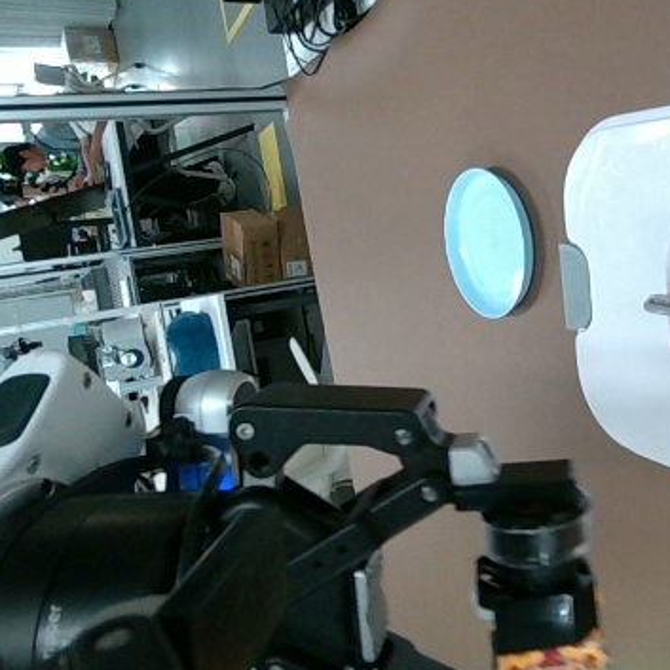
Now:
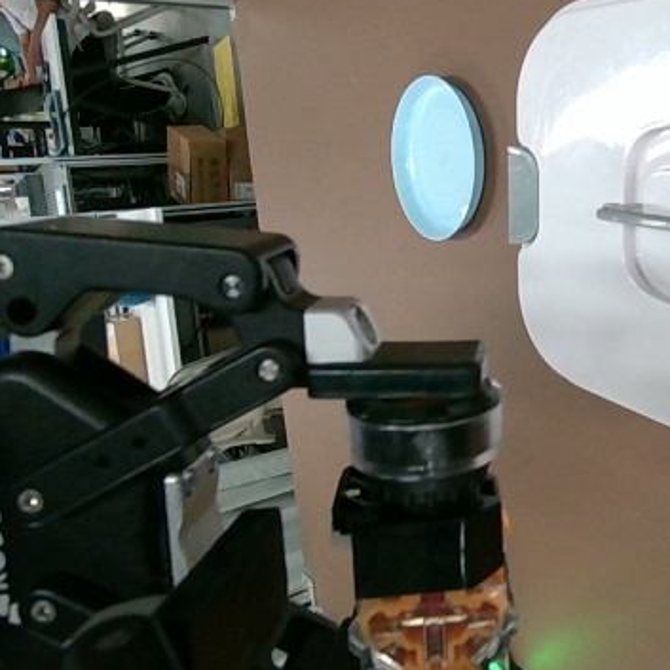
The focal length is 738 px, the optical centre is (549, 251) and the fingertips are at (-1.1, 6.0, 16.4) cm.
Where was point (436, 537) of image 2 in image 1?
[551, 608]
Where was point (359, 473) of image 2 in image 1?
[491, 562]
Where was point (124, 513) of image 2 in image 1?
[327, 600]
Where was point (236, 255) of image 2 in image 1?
[403, 414]
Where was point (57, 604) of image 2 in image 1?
[286, 668]
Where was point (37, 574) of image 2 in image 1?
[268, 647]
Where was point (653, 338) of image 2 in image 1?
out of view
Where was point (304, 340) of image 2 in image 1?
[450, 470]
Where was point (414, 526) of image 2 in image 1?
[535, 601]
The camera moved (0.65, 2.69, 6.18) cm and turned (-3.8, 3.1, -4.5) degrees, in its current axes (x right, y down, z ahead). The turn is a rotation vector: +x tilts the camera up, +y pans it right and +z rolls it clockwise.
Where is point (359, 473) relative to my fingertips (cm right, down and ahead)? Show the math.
Same point in image 1: (491, 562)
Lens distortion: small
Corrected for the turn = (491, 562) rotated by (3.8, -3.1, 4.5) degrees = (431, 501)
Shift in x = 431 - 359 = 72 px
Pixels from centre = 431 - 549 = -118 px
Depth = (focal length * move right - pixels from centre * move ahead) / shift = (738 * 0.65 - (-118) * 6.18) / 72 = (479.7 - (-729.24)) / 72 = 1208.94 / 72 = 16.8 cm
Right of the camera = (x - centre x) * depth / focal length = (359 - 549) * 16.8 / 738 = -4.3 cm
Down from the camera = (y - centre y) * depth / focal length = (473 - 251) * 16.8 / 738 = 5.1 cm
Offset = (right, down, depth) - fingertips = (-4.3, 5.1, 16.8) - (-1.1, 6.0, 16.4) = (-3.2, -0.9, 0.4) cm
Is that point where the fingertips would close? maybe
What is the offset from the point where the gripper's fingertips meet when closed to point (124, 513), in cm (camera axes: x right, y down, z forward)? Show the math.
Same point in image 1: (327, 600)
Lens distortion: small
Corrected for the turn = (327, 600) rotated by (3.8, -3.1, 4.5) degrees = (265, 528)
Shift in x = 265 - 124 = 141 px
Pixels from centre = 265 - 549 = -284 px
Depth = (focal length * move right - pixels from centre * move ahead) / shift = (738 * 0.65 - (-284) * 6.18) / 141 = (479.7 - (-1755.12)) / 141 = 2234.82 / 141 = 15.8 cm
Right of the camera: about -9.2 cm
Down from the camera: about 5.7 cm
Offset = (right, down, depth) - fingertips = (-9.2, 5.7, 15.8) - (-1.1, 6.0, 16.4) = (-8.1, -0.3, -0.6) cm
Is that point where the fingertips would close? no
